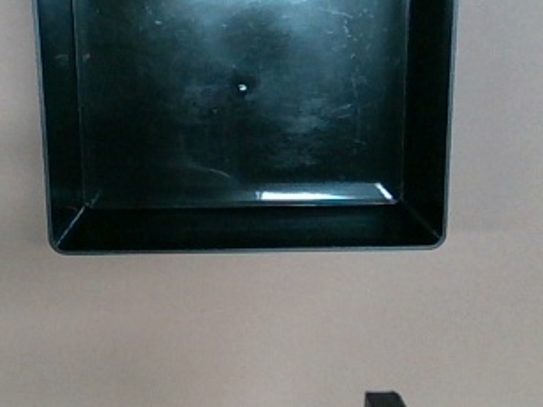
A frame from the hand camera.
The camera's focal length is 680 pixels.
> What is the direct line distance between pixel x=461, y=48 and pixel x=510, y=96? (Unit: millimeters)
About 64 mm
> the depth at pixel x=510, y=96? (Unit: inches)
About 25.2 in
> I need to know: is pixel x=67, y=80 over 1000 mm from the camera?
No
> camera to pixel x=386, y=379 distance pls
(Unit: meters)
About 0.710 m
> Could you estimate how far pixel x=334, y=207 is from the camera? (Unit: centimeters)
About 65.1 cm
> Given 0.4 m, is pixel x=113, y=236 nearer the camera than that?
No
